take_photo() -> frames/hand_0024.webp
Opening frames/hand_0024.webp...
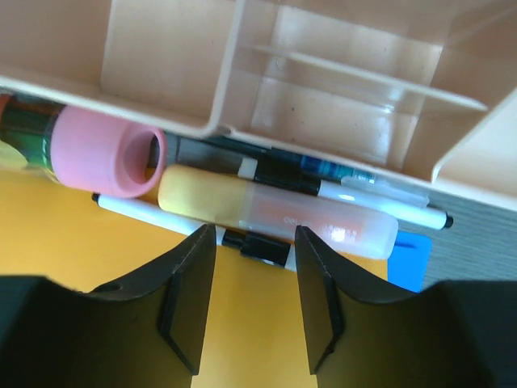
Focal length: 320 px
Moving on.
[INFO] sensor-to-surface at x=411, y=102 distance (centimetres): 11.8
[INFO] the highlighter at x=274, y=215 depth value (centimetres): 14.9
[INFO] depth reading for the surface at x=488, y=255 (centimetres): 17.2
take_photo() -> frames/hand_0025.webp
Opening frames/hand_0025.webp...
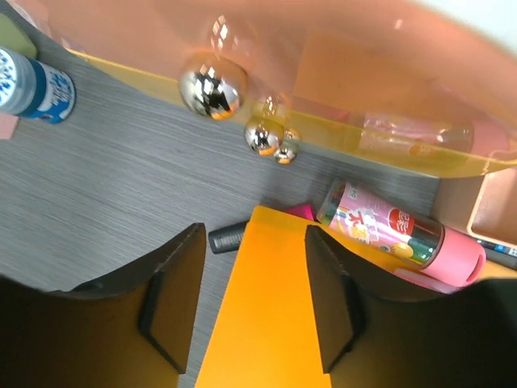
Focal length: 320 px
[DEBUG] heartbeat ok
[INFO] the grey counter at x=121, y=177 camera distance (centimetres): 35.8
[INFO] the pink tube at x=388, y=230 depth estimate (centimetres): 24.8
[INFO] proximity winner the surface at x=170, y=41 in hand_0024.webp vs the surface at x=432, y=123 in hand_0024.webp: surface at x=432, y=123 in hand_0024.webp
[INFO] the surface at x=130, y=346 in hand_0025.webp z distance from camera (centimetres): 6.6
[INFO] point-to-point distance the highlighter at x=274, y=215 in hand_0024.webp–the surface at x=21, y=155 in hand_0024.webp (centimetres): 11.4
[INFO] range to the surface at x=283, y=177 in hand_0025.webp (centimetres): 31.2
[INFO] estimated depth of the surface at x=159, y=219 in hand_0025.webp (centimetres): 34.7
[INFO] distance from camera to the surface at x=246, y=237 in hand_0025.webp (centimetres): 28.9
